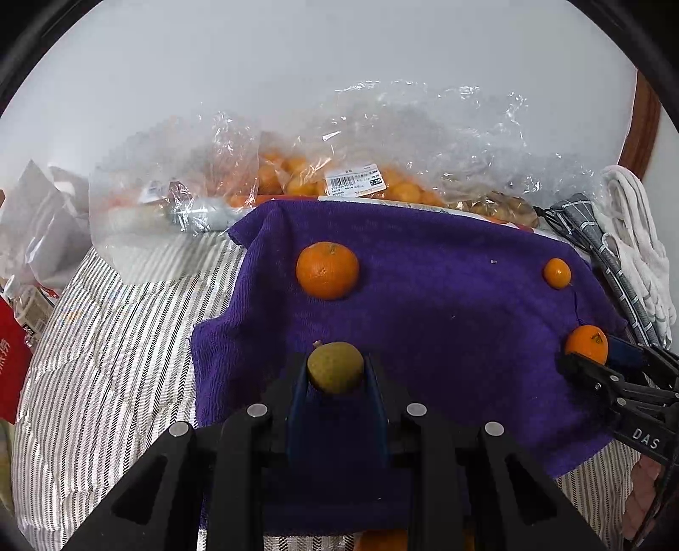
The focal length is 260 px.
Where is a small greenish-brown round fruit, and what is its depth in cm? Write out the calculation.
Pixel: (335, 366)
Endpoints: (307, 368), (363, 368)
Size in the image = 363 - 307 = 56 px
Actual size: about 2.5 cm
Depth = focal length * actual size / size in the image = 260 * 2.5 / 56 = 11.6 cm
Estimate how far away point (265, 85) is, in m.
0.232
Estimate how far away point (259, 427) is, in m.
0.071
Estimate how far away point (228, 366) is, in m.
0.103
